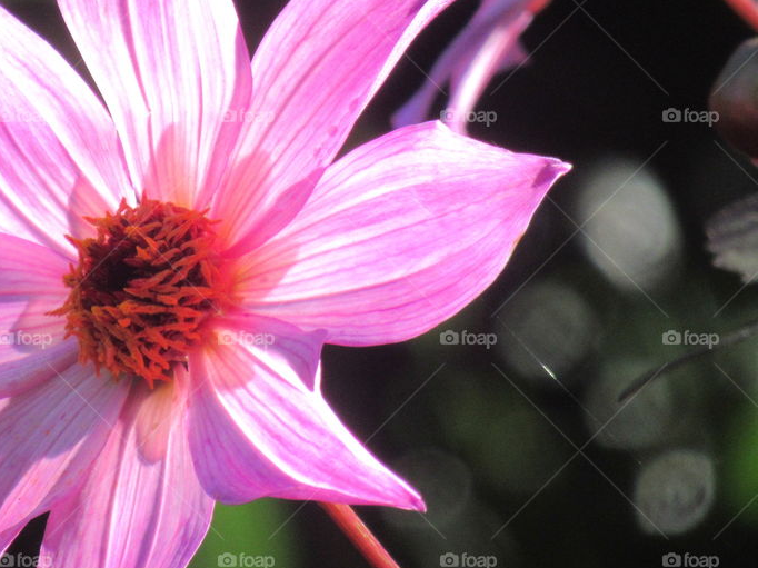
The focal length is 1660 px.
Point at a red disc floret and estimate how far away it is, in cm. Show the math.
Location: (143, 289)
Opposite edges: (110, 371), (177, 207)
Apparent span = sqrt((177 - 110)^2 + (371 - 207)^2) = 177 px
Actual span ≈ 1.9 cm
Depth = focal length * actual span / apparent span = 1660 * 1.9 / 177 = 17.8 cm
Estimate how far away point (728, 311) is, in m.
0.207
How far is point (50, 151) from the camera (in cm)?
18.2
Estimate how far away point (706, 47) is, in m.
0.212
